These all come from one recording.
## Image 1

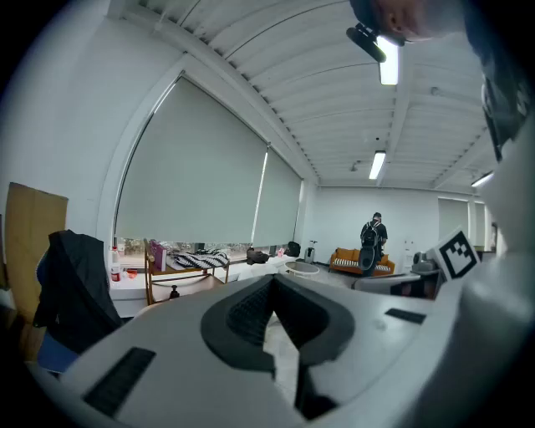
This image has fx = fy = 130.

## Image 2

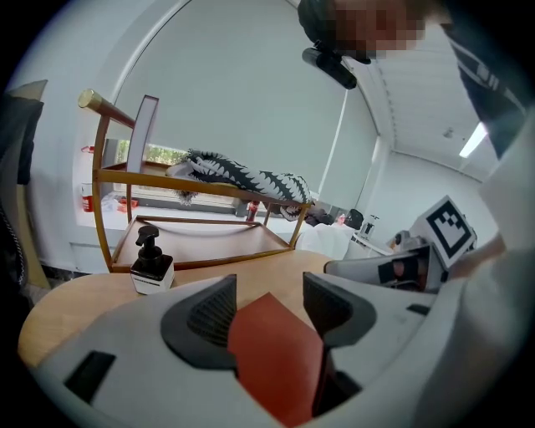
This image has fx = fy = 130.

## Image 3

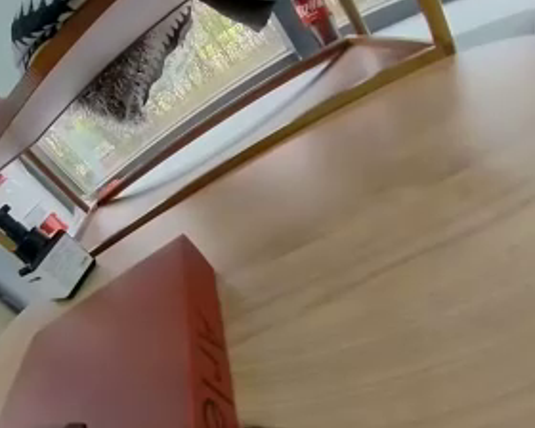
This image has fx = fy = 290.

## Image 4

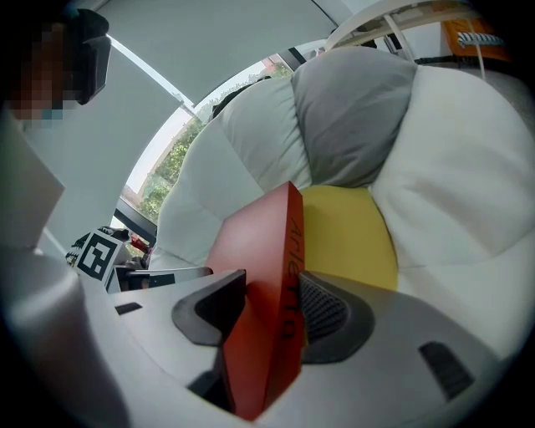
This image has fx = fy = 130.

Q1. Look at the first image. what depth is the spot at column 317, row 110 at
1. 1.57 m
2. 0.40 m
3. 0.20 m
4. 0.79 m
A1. 1

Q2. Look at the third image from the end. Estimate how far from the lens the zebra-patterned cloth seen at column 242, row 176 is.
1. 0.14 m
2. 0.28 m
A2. 2

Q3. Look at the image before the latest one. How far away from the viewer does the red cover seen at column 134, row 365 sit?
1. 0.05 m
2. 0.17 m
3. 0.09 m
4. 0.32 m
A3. 3

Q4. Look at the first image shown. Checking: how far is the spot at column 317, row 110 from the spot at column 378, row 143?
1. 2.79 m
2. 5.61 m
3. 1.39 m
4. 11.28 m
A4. 3

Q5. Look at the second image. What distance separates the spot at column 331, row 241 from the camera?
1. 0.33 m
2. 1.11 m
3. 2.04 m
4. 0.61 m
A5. 2

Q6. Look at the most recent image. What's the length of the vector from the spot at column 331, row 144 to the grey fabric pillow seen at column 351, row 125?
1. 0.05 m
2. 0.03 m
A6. 1

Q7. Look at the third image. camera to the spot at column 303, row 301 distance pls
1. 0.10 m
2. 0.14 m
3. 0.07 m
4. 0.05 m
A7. 2

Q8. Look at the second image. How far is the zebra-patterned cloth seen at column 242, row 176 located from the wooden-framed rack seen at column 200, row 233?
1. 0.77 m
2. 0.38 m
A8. 2

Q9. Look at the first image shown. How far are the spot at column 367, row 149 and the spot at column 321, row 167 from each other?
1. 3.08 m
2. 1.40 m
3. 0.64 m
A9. 2

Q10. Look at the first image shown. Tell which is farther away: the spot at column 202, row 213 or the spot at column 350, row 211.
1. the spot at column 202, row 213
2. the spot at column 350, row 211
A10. 2

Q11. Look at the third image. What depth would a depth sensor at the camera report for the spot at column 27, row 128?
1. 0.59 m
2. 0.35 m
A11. 2

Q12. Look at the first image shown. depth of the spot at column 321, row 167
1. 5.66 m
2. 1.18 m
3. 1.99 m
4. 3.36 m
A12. 4

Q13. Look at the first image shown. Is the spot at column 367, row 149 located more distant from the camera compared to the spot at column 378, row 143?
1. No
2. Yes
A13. 2

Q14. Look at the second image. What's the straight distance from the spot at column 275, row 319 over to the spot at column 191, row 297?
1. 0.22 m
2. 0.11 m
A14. 1

